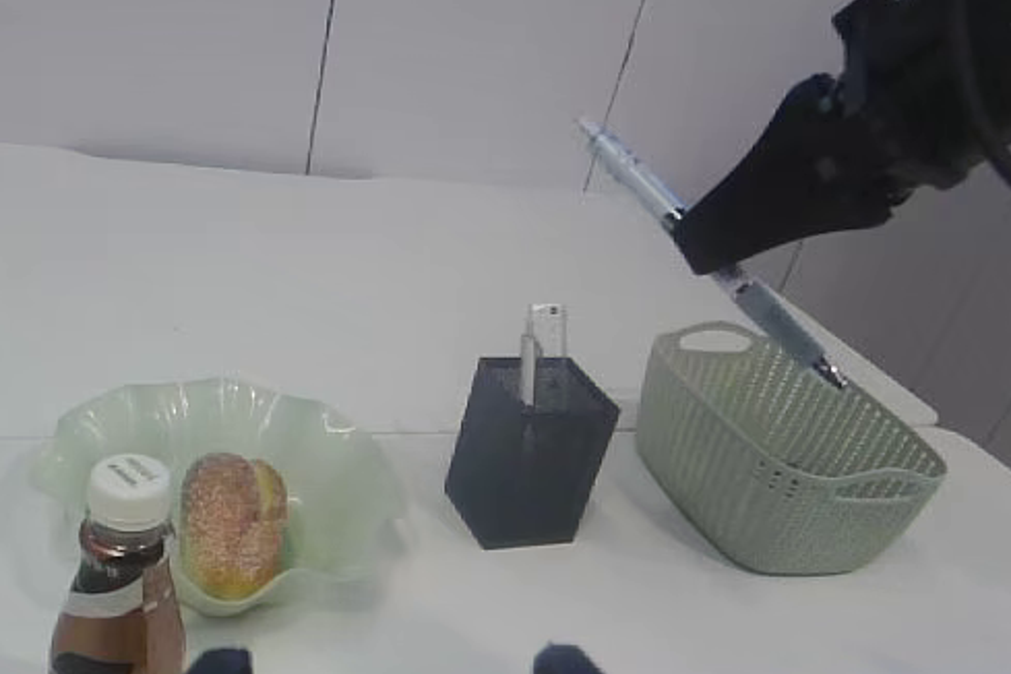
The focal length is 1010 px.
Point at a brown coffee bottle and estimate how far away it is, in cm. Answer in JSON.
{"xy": [116, 646], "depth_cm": 41.9}
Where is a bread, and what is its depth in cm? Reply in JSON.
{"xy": [232, 501], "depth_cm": 57.3}
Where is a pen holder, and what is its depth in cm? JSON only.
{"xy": [526, 464], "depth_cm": 64.9}
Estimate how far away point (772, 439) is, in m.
0.849
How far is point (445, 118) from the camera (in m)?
1.296
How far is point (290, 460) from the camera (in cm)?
68.9
